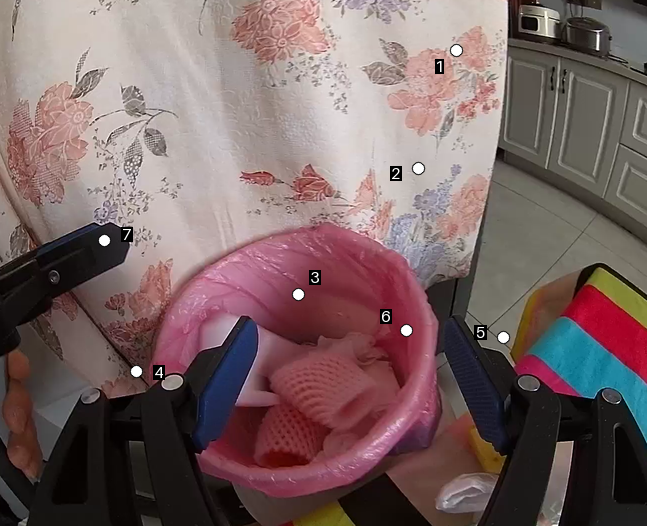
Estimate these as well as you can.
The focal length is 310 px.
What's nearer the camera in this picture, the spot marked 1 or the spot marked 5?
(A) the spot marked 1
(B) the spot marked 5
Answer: A
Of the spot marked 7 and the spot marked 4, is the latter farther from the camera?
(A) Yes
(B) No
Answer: A
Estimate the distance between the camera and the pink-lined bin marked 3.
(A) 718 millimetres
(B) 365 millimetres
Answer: B
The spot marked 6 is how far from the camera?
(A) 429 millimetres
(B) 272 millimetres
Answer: B
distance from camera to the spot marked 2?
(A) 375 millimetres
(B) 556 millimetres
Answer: A
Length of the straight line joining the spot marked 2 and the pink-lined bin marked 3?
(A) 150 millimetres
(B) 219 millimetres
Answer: B
